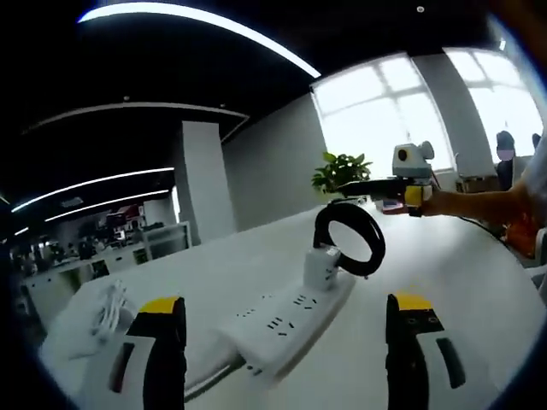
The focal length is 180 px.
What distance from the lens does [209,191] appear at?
2.756 metres

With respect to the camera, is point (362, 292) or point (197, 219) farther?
point (197, 219)

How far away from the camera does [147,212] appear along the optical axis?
398.8 cm

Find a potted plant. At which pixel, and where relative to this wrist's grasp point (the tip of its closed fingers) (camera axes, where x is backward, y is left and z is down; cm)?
(342,171), offset (-82.0, -33.5, -29.7)

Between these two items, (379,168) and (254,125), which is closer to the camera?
(379,168)

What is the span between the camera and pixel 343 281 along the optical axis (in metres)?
0.222

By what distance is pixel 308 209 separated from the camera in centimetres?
272.5

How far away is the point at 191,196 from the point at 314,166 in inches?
74.71

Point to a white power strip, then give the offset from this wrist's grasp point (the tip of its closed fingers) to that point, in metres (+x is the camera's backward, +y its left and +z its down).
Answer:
(286, 323), offset (-0.028, -0.007, 0.052)

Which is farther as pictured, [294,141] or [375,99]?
[294,141]

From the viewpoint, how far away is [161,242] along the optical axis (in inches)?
48.31

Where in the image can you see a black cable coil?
[369, 243]

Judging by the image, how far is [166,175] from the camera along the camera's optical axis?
13.862 ft

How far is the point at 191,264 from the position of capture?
536mm

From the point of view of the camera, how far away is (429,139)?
61.23 inches

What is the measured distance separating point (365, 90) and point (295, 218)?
7.081 feet

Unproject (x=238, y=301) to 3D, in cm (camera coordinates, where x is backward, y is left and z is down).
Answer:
(-26.2, 7.1, 13.8)

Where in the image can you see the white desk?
(444, 273)

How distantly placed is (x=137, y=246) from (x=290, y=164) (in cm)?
248.8

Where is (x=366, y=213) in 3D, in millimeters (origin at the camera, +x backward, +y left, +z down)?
(-157, -78, -2)

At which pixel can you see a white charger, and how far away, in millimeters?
[322,266], 202 millimeters

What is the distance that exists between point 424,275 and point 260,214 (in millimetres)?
3190
